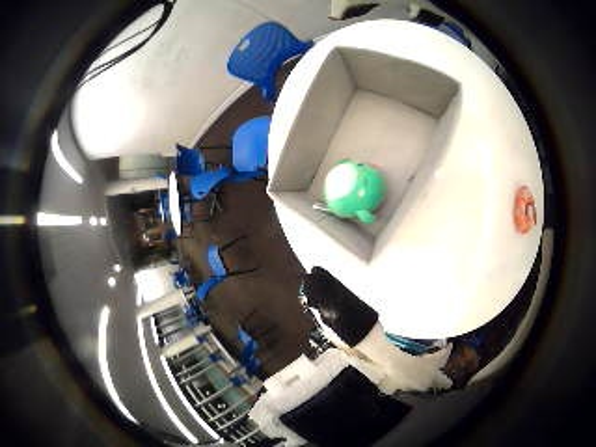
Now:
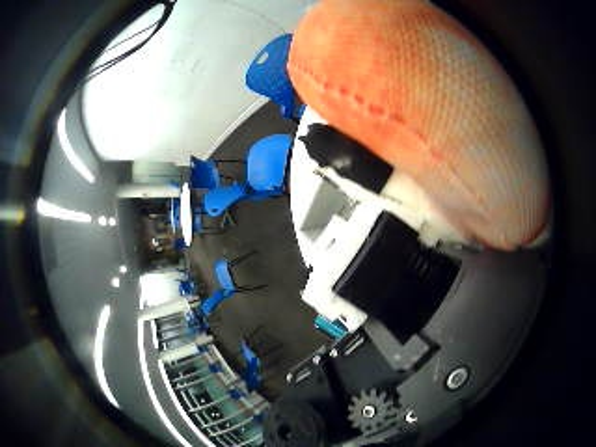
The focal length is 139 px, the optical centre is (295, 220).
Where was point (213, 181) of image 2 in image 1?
[199, 168]
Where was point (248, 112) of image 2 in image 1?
[233, 98]
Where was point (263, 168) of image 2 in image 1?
[247, 151]
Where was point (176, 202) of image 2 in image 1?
[163, 193]
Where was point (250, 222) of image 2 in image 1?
[238, 207]
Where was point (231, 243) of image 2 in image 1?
[220, 228]
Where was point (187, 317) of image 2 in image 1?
[184, 309]
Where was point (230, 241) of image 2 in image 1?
[218, 226]
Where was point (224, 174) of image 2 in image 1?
[210, 160]
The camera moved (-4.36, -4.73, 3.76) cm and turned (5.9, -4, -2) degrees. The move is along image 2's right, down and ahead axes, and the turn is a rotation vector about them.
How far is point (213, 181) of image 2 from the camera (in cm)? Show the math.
In image 1: (199, 168)
Lens distortion: too large to triangulate
Estimated depth ≈ 150.2 cm
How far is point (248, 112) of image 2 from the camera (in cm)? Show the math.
In image 1: (233, 98)
Lens distortion: too large to triangulate
Estimated depth ≈ 202.1 cm
